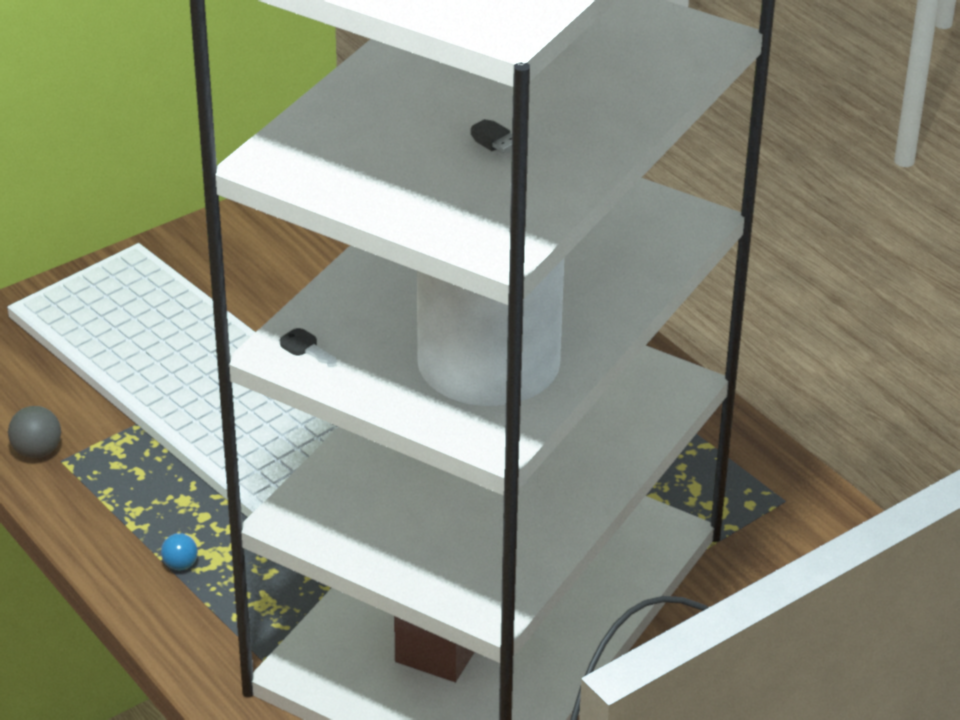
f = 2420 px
The segment joining the spot at (489, 60) and the ball near (179, 551) has a length of 62 centimetres.
From the lens, the ball near (179, 551) is about 172 centimetres away.
Seen from the camera, the spot at (489, 60) lies at a depth of 121 centimetres.
Comparing the key near (305, 345) and the keyboard near (168, 368), the more distant object is the keyboard.
The vector from the keyboard near (168, 368) to the spot at (559, 15) has a length of 73 centimetres.
The distance from the camera to the spot at (559, 15) is 124 centimetres.
In this image, the depth of the spot at (162, 311) is roughly 194 centimetres.
The spot at (161, 329) is at a depth of 192 centimetres.
